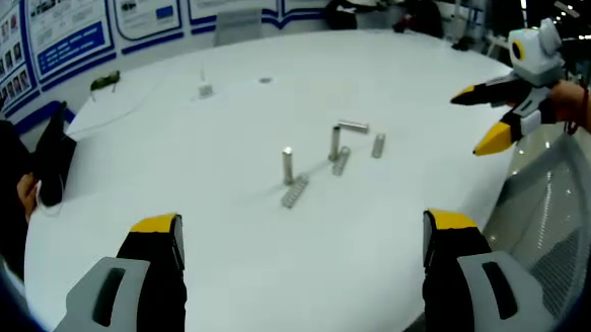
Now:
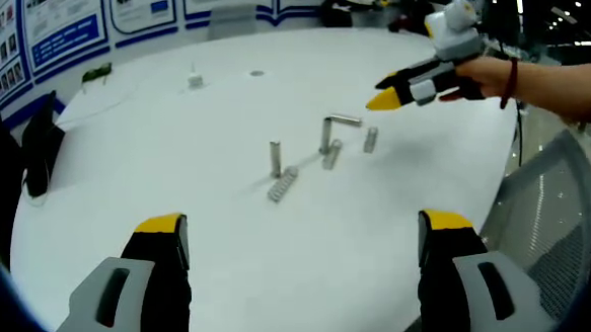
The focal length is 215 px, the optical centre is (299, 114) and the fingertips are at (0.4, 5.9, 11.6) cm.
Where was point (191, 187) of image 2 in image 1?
[203, 195]
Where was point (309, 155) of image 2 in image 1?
[319, 162]
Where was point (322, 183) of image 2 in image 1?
[332, 189]
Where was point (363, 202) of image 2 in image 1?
[371, 206]
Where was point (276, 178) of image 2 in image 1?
[288, 186]
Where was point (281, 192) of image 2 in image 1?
[294, 198]
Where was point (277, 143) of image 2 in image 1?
[289, 153]
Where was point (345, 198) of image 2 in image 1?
[354, 203]
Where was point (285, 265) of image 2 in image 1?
[297, 267]
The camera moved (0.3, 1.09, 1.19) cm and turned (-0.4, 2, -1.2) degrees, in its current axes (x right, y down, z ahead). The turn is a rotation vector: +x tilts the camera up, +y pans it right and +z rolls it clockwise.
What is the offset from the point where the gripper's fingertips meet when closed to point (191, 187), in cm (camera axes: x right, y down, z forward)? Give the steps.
Match in image 1: (203, 195)
Lens distortion: too large to triangulate
Depth by eye ≈ 24.6 cm
Right of the camera ≈ -14.2 cm
Down from the camera ≈ 9.6 cm
Offset = (right, down, depth) − fingertips = (-14.2, 9.6, 24.6) − (0.4, 5.9, 11.6) = (-14.6, 3.7, 13.0) cm
If I closed now, would that point be between the fingertips? no
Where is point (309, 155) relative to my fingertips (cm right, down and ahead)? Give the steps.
Match in image 1: (319, 162)
Lens distortion: small
Corrected for the turn = (319, 162) rotated by (0.4, -2, 1.2) degrees = (310, 161)
Parallax in y = 161 − 155 = 6 px, too small to triangulate
Depth by eye ≈ 31.0 cm
Right of the camera = (x − centre x) × depth / focal length = (309 − 299) × 31.0 / 215 = 1.4 cm
Down from the camera = (y − centre y) × depth / focal length = (155 − 114) × 31.0 / 215 = 5.9 cm
Offset = (right, down, depth) − fingertips = (1.4, 5.9, 31.0) − (0.4, 5.9, 11.6) = (1.0, 0.0, 19.4) cm
If I closed now, would that point be between the fingertips? no
